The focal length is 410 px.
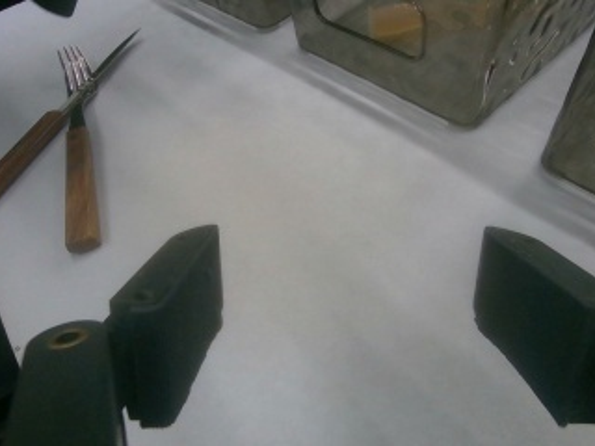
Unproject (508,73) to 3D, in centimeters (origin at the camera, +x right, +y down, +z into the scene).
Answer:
(10.9, -7.7, 20.4)

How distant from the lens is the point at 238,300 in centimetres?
18.7

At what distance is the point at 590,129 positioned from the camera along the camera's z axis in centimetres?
16.0

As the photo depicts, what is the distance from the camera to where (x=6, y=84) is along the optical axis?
0.342 metres

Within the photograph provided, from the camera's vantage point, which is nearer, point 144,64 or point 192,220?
point 192,220

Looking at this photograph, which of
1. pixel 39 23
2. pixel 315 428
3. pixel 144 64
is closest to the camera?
pixel 315 428

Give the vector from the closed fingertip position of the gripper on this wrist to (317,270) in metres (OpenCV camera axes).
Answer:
(-0.004, 0.015, 0.076)

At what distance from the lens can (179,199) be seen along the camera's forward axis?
230mm

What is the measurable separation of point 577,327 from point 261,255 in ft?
0.484

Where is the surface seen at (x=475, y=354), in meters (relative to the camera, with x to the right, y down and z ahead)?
(0.069, 0.051, 0.153)

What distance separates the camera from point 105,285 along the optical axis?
0.675 ft

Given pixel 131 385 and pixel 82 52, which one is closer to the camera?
pixel 131 385

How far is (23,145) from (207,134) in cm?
12.7

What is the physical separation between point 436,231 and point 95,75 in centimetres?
28.5

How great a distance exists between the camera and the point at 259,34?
0.316 m

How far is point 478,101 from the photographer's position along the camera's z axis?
0.203 m

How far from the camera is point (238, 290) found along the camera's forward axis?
0.623ft

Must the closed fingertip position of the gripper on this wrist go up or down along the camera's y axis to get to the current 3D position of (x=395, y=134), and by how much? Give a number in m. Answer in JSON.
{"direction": "up", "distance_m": 0.057}

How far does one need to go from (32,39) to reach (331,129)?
0.323 metres

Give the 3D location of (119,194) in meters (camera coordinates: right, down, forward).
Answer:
(-0.105, -0.017, 0.242)

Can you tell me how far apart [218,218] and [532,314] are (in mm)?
166

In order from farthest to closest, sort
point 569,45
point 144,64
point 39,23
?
point 39,23 > point 144,64 > point 569,45

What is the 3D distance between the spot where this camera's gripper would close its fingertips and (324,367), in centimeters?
7.2

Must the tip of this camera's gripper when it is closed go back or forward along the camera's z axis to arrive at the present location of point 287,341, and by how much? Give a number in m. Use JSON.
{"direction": "forward", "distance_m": 0.059}

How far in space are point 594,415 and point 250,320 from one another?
133mm

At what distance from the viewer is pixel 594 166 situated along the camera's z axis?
6.65 inches

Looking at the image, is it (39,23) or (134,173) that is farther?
(39,23)
